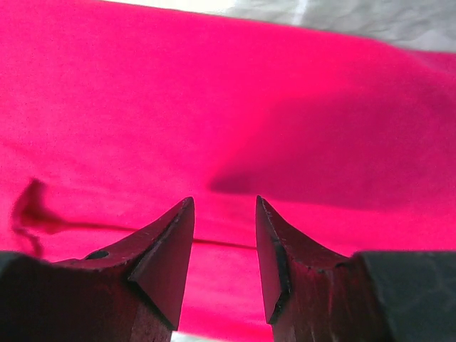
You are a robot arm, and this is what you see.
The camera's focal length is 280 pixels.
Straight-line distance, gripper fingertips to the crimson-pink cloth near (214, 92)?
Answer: roughly 0.057 m
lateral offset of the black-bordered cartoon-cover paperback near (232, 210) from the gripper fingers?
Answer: I'd need a view that shows the black-bordered cartoon-cover paperback, and this one doesn't.
